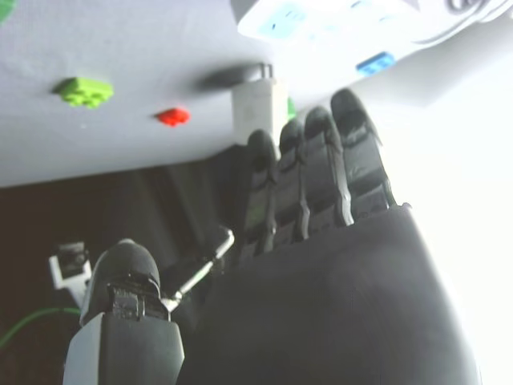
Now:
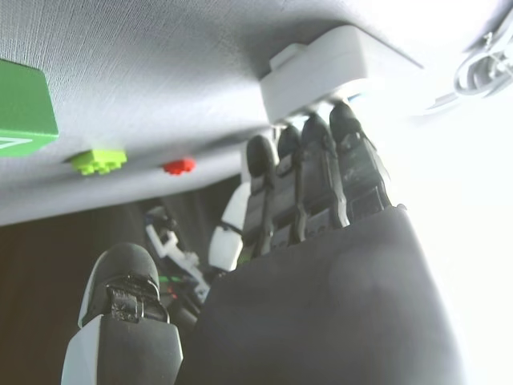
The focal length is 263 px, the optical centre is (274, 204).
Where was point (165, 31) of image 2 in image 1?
out of view
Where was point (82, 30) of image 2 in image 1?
out of view
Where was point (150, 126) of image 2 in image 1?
[129, 45]
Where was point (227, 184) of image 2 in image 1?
[229, 152]
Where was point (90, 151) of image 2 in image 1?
[75, 78]
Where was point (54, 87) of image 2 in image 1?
out of view
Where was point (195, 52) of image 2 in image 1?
out of view
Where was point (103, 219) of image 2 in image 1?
[108, 184]
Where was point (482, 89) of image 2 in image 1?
[475, 7]
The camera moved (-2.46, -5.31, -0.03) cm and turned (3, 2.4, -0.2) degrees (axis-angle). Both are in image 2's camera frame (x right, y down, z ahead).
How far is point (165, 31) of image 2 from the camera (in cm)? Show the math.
In image 1: out of view, so can't triangulate
Depth ≈ 10.7 cm
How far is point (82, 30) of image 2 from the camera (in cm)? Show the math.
In image 1: out of view, so can't triangulate
Depth ≈ 9.3 cm
